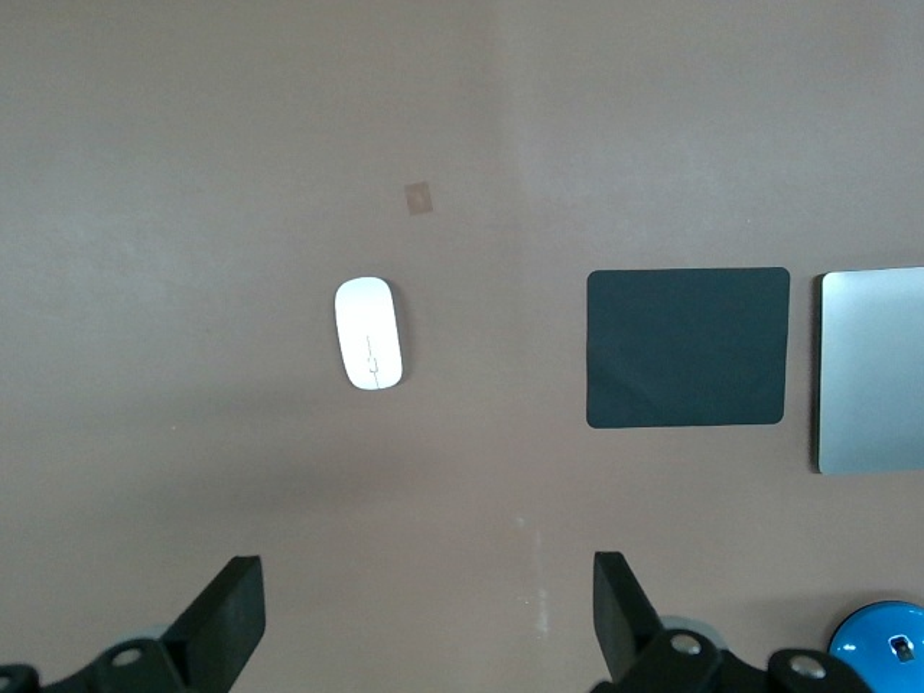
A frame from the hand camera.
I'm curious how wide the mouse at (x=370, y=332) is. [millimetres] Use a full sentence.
The width across the mouse at (x=370, y=332) works out to 60 millimetres.
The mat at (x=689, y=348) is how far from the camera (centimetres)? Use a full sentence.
The distance between the lens and the mat at (x=689, y=348) is 57.2 centimetres.
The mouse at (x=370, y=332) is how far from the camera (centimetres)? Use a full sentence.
The estimated depth of the mouse at (x=370, y=332) from the camera is 56.1 centimetres.
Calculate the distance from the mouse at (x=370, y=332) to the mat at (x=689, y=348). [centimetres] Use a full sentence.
Taking depth into account, the mouse at (x=370, y=332) and the mat at (x=689, y=348) are 32.5 centimetres apart.
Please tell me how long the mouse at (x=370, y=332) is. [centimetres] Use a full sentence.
The longest measurement of the mouse at (x=370, y=332) is around 11.3 centimetres.
